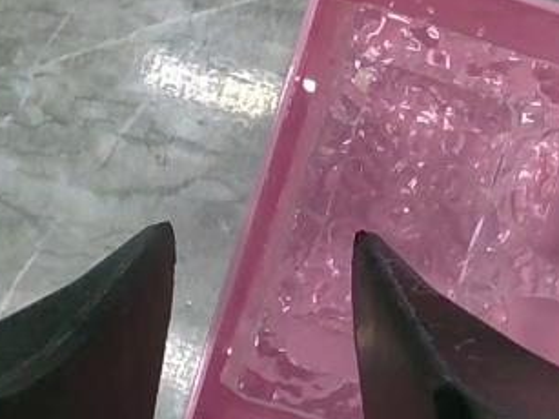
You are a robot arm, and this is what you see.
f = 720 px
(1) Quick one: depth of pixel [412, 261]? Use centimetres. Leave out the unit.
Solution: 25.7
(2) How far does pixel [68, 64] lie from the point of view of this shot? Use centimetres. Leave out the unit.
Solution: 25.6
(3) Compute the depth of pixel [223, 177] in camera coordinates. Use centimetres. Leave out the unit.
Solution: 25.9
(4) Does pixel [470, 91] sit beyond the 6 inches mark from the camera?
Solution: Yep
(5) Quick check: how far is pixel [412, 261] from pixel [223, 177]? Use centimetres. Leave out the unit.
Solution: 7.5
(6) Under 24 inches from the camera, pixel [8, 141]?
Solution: Yep
